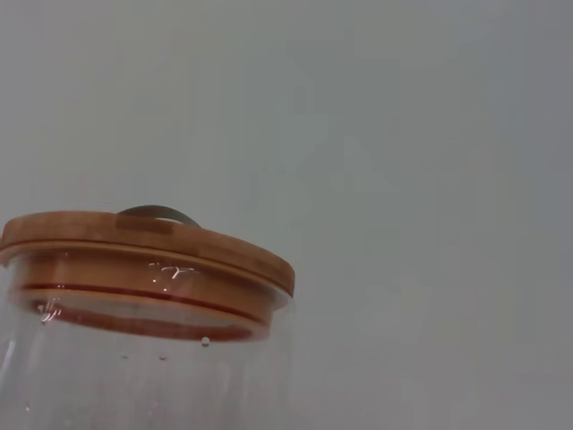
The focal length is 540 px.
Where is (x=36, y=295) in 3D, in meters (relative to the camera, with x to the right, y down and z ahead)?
(-0.114, 0.035, 0.242)

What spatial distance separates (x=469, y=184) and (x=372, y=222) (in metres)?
0.079

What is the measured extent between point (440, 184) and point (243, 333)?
0.211 metres

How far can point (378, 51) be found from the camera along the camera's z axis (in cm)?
46.9

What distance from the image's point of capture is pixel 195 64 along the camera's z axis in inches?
19.07

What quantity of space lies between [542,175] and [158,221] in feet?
1.017

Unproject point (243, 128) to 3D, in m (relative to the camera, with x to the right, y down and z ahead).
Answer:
(-0.042, -0.076, 0.465)

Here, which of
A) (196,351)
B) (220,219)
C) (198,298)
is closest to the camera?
(198,298)

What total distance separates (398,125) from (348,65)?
72 mm

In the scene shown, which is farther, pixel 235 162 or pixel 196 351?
pixel 235 162

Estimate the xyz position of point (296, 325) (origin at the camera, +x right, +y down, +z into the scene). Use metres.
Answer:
(0.003, 0.081, 0.406)

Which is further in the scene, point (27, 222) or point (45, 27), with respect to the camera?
point (45, 27)

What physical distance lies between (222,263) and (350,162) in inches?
9.15

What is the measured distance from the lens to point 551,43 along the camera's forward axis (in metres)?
0.446

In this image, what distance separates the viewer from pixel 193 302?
233mm

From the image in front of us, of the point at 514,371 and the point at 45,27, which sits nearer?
the point at 514,371

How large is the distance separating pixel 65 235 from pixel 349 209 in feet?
0.812

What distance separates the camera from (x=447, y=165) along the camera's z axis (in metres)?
0.429

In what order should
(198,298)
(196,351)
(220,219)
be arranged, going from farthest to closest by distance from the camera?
(220,219), (196,351), (198,298)

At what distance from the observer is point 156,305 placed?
230 millimetres

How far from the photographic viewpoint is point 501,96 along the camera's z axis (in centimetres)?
43.8

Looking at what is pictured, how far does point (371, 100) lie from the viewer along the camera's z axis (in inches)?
17.99

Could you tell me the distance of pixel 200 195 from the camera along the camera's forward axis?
0.451m
